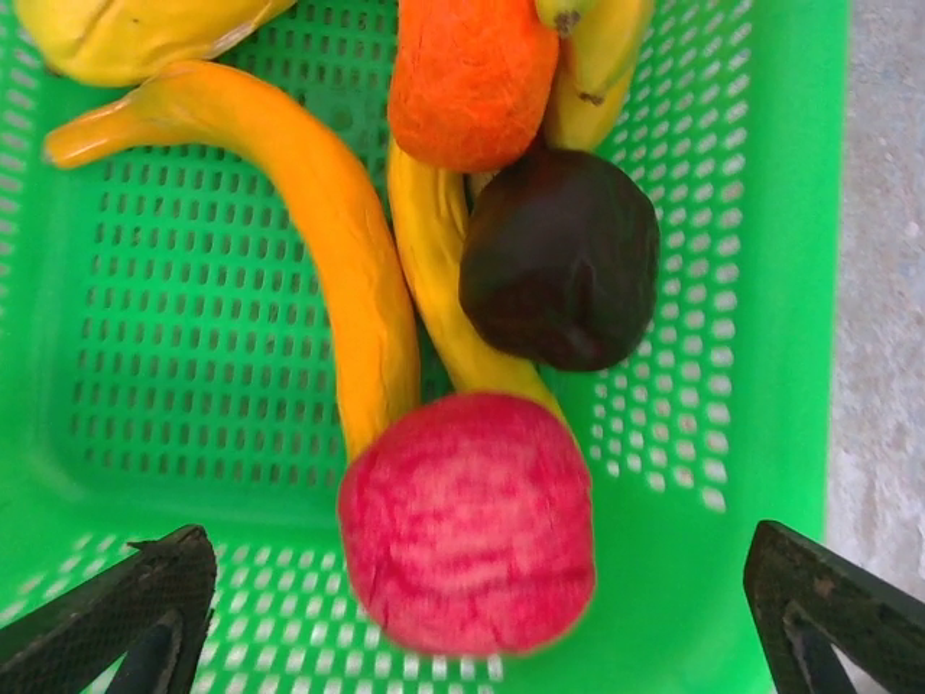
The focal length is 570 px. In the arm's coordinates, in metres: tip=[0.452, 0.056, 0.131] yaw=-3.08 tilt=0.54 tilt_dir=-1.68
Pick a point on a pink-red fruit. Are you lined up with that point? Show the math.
Pink-red fruit: pixel (466, 522)
Where the gripper would land: (465, 516)
Error right in the image ≈ 0.000 m
Error up in the image ≈ -0.002 m
Image right, in the arm's axes = (cos(yaw), sin(yaw)) = (cos(-3.08), sin(-3.08)) = (-0.998, -0.062)
Image up, in the arm's axes = (-sin(yaw), cos(yaw)) = (0.062, -0.998)
Move = error right * image right + error up * image up = 0.000 * (-0.998, -0.062) + (-0.002) * (0.062, -0.998) = (0.000, 0.002) m
Target = tip + move = (0.452, 0.056) + (0.000, 0.002) = (0.452, 0.058) m
Length of the move = sqrt(0.000^2 + 0.002^2) = 0.002 m
Lined up (within 0.02 m)? 0.002 < 0.02, so yes
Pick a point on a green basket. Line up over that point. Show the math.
Green basket: pixel (188, 363)
Where the gripper would land: (465, 516)
Error right in the image ≈ -0.094 m
Error up in the image ≈ 0.038 m
Image right, in the arm's axes = (cos(yaw), sin(yaw)) = (cos(-3.08), sin(-3.08)) = (-0.998, -0.062)
Image up, in the arm's axes = (-sin(yaw), cos(yaw)) = (0.062, -0.998)
Move = error right * image right + error up * image up = -0.094 * (-0.998, -0.062) + 0.038 * (0.062, -0.998) = (0.096, -0.032) m
Target = tip + move = (0.452, 0.056) + (0.096, -0.032) = (0.548, 0.024) m
Length of the move = sqrt(0.096^2 + (-0.032)^2) = 0.101 m
Lined up before the move (within 0.02 m)? 0.101 >= 0.02, so no
